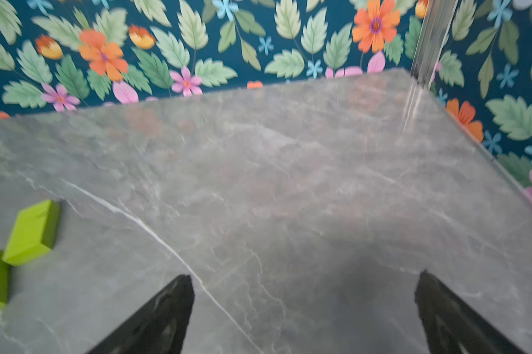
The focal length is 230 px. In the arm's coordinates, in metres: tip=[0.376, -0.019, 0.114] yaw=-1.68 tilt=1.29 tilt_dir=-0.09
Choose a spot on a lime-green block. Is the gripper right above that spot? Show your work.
Lime-green block: at (30, 243)
Going straight down, the gripper lands at: (307, 350)
Offset right in the image ≈ -0.272 m
Offset up in the image ≈ 0.079 m
Image right, in the arm's axes = (cos(yaw), sin(yaw)) = (cos(-1.68), sin(-1.68)) = (-0.109, -0.994)
Image up, in the arm's axes = (-sin(yaw), cos(yaw)) = (0.994, -0.109)
Move = offset right * image right + offset up * image up = -0.272 * (-0.109, -0.994) + 0.079 * (0.994, -0.109) = (0.108, 0.262) m
Target = tip + move = (0.376, -0.019) + (0.108, 0.262) = (0.484, 0.243) m
Length of the move = sqrt(0.108^2 + 0.262^2) = 0.283 m
Lined up (within 0.02 m)? 0.283 >= 0.02, so no
